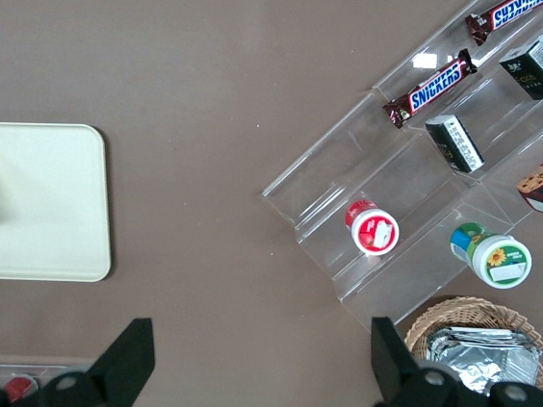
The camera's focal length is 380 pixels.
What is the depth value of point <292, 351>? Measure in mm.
668 mm

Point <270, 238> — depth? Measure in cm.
62.6 cm

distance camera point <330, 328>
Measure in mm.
653 mm

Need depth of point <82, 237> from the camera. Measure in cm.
64.9 cm

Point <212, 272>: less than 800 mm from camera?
Yes

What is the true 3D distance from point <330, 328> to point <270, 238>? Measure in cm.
18.9 cm

